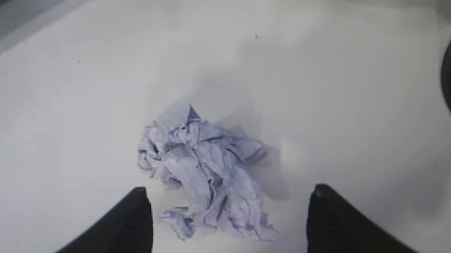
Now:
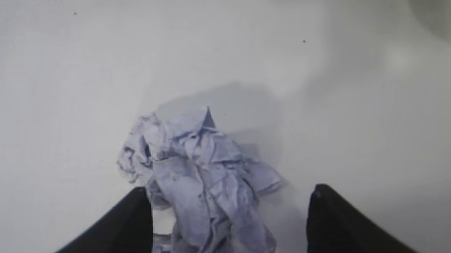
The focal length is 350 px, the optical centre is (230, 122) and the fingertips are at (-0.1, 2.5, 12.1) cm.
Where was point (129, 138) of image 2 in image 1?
[141, 143]
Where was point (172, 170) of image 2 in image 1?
[174, 154]
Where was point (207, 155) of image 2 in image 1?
[195, 137]
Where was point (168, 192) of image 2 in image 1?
[176, 171]
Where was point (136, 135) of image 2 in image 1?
[145, 139]
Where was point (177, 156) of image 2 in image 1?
[177, 146]
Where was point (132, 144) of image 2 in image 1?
[143, 146]
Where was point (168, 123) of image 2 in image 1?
[163, 122]
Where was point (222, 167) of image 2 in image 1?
[207, 143]
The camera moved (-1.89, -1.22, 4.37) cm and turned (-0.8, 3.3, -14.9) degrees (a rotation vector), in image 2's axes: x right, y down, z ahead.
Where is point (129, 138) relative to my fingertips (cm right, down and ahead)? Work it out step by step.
Match in image 1: (141, 143)
Lens distortion: small
Without the rotation = (141, 143) rotated by (0.8, -3.3, 14.9) degrees = (118, 112)
Disparity in y = 112 − 138 = -26 px
Pixels from centre = 112 − 122 = -10 px
Depth = (focal length × move down − pixels from centre × move ahead) ÷ disparity = (350 × (-1.22) − (-10) × 4.37) ÷ (-26) = (-427 − (-43.7)) ÷ (-26) = -383.3 ÷ (-26) = 14.7 cm
Right of the camera = (x − centre x) × depth ÷ focal length = (129 − 230) × 14.7 ÷ 350 = -4.2 cm
Down from the camera = (y − centre y) × depth ÷ focal length = (138 − 122) × 14.7 ÷ 350 = 0.7 cm
Offset = (right, down, depth) − fingertips = (-4.2, 0.7, 14.7) − (-0.1, 2.5, 12.1) = (-4.1, -1.8, 2.6) cm
Is that point where the fingertips would close? no
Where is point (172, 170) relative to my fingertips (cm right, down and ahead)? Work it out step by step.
Match in image 1: (174, 154)
Lens distortion: small
Without the rotation = (174, 154) rotated by (0.8, -3.3, 14.9) degrees = (148, 131)
Disparity in y = 131 − 170 = -39 px
Pixels from centre = 131 − 122 = 9 px
Depth = (focal length × move down − pixels from centre × move ahead) ÷ disparity = (350 × (-1.22) − 9 × 4.37) ÷ (-39) = (-427 − 39.33) ÷ (-39) = -466.33 ÷ (-39) = 12.0 cm
Right of the camera = (x − centre x) × depth ÷ focal length = (172 − 230) × 12.0 ÷ 350 = -2.0 cm
Down from the camera = (y − centre y) × depth ÷ focal length = (170 − 122) × 12.0 ÷ 350 = 1.6 cm
Offset = (right, down, depth) − fingertips = (-2.0, 1.6, 12.0) − (-0.1, 2.5, 12.1) = (-1.9, -0.9, -0.1) cm
Is that point where the fingertips would close? yes
